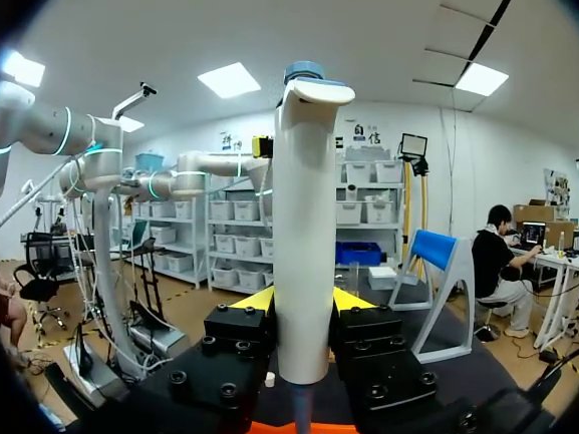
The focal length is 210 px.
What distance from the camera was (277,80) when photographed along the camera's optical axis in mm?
2197

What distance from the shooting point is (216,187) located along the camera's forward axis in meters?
2.580

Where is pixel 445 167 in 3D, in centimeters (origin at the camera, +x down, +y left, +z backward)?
(-65.2, -206.0, -221.1)

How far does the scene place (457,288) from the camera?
2078 millimetres

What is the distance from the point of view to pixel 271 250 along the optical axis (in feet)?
7.648

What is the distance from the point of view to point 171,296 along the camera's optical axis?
228.3cm

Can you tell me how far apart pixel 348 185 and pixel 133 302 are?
2.006 m

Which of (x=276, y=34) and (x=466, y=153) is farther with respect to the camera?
(x=466, y=153)

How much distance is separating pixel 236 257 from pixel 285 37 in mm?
2432

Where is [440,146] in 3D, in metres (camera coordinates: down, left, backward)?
(-0.952, -2.026, -2.225)

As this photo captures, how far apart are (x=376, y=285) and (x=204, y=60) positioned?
8.245ft

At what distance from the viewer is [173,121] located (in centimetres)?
315.7

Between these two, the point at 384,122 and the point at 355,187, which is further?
the point at 384,122

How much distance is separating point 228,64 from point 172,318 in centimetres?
274.7

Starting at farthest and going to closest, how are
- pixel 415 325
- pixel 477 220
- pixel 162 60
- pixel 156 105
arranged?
pixel 156 105
pixel 477 220
pixel 162 60
pixel 415 325

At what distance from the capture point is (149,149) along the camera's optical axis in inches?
147.87

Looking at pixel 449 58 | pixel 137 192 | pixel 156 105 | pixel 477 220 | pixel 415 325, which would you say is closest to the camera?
pixel 415 325

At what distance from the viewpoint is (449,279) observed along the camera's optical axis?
290 mm

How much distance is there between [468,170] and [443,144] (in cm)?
53.1

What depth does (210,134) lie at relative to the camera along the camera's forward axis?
3235 mm

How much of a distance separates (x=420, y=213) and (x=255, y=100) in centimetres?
273.4

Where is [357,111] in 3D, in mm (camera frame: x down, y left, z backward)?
(-1457, -924, -2559)

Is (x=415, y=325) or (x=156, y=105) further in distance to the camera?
(x=156, y=105)
